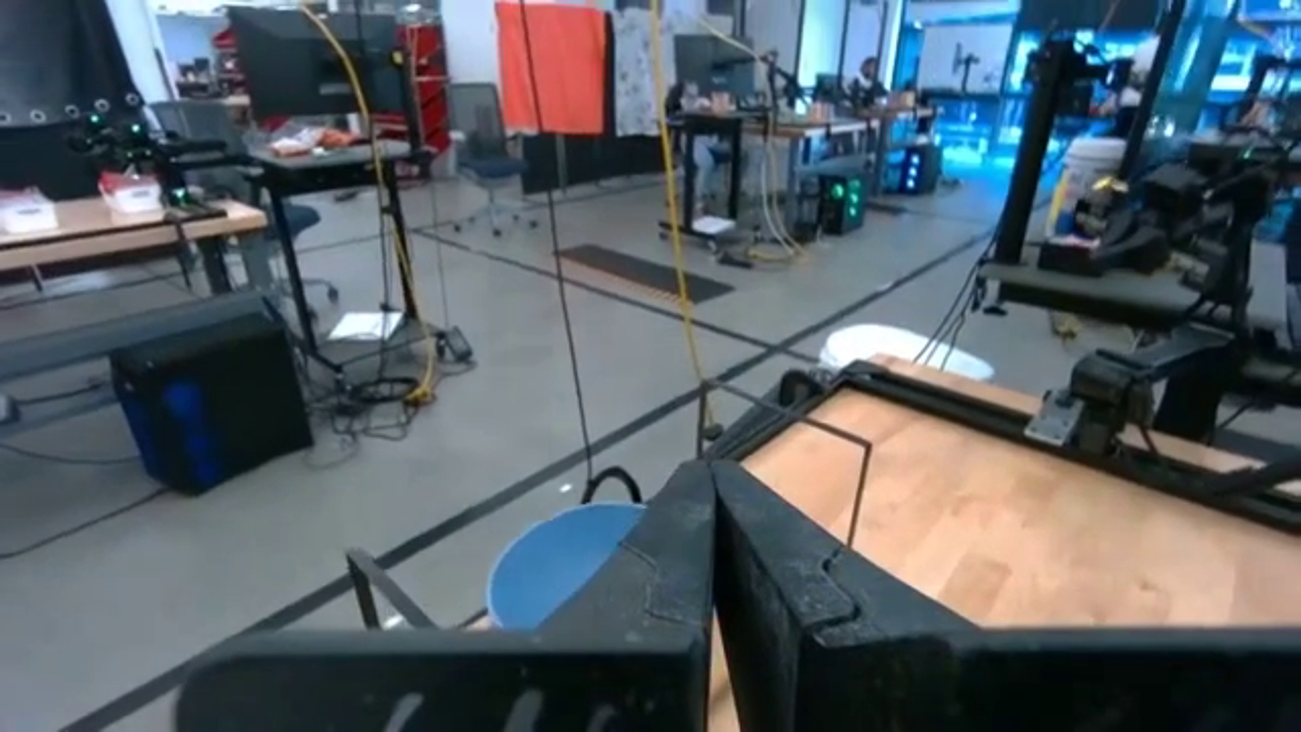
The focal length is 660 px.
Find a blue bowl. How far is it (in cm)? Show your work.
Location: (549, 562)
Edges: (490, 615), (616, 502)
Apparent size = sqrt((616 - 490)**2 + (615 - 502)**2) = 169 px
Physical size ~ 13.3 cm
Distance = focal length * physical size / apparent size = 660 * 13.3 / 169 = 51.9 cm
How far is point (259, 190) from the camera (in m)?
2.682
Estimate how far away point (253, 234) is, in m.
2.477
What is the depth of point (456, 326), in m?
3.491
